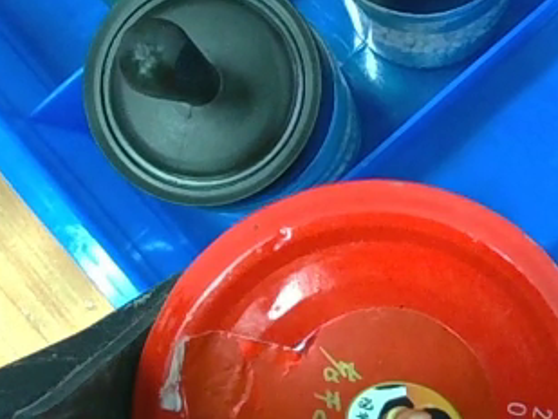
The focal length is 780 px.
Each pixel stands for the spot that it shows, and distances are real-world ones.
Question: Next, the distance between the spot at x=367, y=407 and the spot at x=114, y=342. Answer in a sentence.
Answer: The 3D distance between the spot at x=367, y=407 and the spot at x=114, y=342 comes to 3.4 cm.

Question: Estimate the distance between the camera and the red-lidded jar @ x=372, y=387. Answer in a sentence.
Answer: The camera is separated from the red-lidded jar @ x=372, y=387 by 10.1 cm.

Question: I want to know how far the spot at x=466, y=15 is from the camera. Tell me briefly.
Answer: The spot at x=466, y=15 is at a depth of 22.0 cm.

